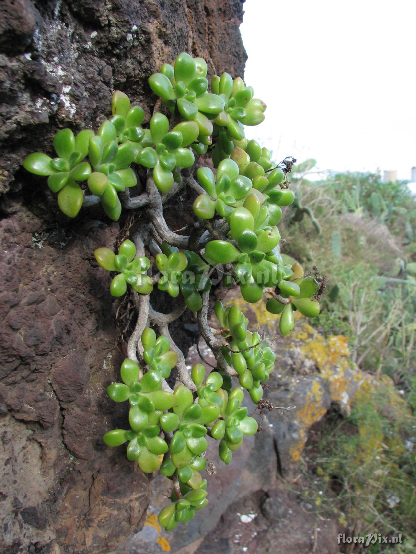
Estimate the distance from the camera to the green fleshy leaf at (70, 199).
13.9 inches.

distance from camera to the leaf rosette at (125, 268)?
15.6 inches.

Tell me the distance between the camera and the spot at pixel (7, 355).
15.4 inches.

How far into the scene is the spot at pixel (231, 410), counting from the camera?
16.9 inches.

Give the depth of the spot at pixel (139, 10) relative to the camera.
16.8 inches.

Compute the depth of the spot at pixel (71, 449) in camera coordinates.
17.4 inches.

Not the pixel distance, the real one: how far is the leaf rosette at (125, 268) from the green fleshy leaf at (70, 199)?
2.8 inches.

